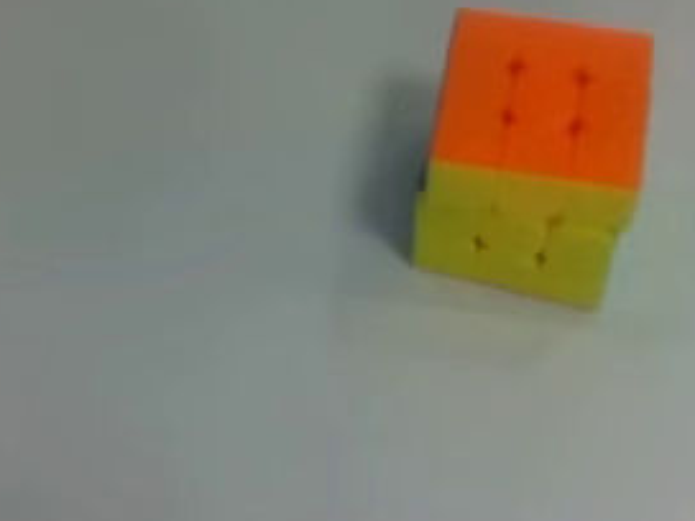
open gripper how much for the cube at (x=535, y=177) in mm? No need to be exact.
52
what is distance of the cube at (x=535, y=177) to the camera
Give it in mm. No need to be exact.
383
